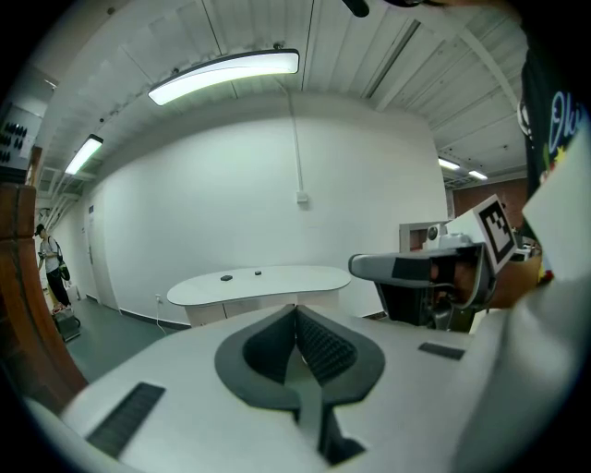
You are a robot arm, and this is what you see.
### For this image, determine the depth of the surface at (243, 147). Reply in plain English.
The distance from the camera to the surface at (243, 147) is 116.9 centimeters.

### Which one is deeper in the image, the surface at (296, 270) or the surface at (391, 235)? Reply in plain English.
For the surface at (391, 235) versus the surface at (296, 270), the deeper object is the surface at (391, 235).

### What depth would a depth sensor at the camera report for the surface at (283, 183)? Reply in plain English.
Seen from the camera, the surface at (283, 183) lies at a depth of 120.0 centimeters.

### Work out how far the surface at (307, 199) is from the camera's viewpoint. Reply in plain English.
The estimated depth of the surface at (307, 199) from the camera is 117.8 centimeters.

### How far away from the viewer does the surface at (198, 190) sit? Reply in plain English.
The z-distance from the camera to the surface at (198, 190) is 117.1 centimeters.

